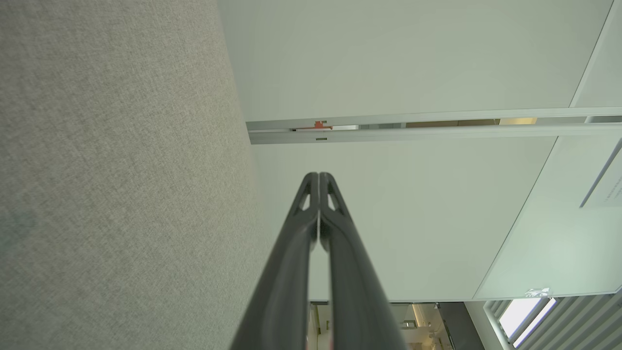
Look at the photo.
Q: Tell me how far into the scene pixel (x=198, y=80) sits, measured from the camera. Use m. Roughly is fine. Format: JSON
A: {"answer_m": 0.26}
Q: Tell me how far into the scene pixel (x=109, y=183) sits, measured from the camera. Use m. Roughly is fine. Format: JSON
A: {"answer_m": 0.15}
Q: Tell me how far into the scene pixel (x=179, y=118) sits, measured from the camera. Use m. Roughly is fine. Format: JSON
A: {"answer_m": 0.22}
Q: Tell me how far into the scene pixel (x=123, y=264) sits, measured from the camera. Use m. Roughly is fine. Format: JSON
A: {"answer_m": 0.16}
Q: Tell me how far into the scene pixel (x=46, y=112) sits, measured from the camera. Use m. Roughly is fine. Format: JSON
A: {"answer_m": 0.12}
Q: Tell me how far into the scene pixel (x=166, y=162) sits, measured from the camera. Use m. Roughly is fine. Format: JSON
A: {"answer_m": 0.20}
